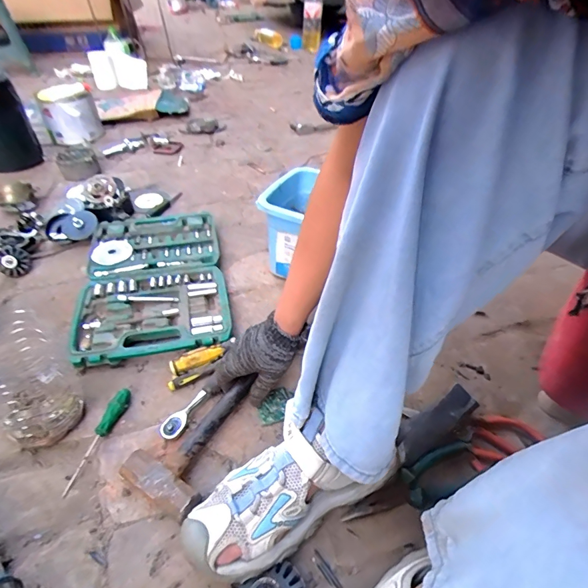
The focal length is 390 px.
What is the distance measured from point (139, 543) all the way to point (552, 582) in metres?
0.402

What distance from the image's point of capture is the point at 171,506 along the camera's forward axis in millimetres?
430

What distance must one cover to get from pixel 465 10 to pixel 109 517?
0.564m

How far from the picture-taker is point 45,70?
210.9 cm

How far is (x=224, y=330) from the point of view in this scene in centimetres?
63.4

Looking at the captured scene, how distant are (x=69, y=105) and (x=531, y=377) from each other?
1521 mm

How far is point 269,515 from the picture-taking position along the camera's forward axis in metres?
0.390

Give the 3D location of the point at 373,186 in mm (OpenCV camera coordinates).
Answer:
(52, -71, 253)

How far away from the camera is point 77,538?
43.8 centimetres

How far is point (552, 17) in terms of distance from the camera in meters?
0.178

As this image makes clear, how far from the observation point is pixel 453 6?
0.616ft

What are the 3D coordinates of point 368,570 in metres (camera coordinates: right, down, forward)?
(0.080, 0.298, 0.415)

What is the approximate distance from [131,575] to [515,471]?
39.9cm

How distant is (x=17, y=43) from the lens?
212.8 centimetres

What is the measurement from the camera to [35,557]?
1.393 feet

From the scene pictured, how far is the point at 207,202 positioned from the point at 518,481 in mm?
911

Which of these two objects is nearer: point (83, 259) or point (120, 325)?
point (120, 325)

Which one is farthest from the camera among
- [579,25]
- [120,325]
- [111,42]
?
[111,42]

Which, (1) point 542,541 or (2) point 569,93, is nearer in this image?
(2) point 569,93

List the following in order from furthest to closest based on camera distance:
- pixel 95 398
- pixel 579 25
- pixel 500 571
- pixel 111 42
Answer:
1. pixel 111 42
2. pixel 95 398
3. pixel 500 571
4. pixel 579 25

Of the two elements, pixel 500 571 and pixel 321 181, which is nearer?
pixel 500 571

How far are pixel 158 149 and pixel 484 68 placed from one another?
3.988 feet

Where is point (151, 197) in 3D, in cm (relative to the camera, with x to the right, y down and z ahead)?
(-36.6, -24.8, 99.1)
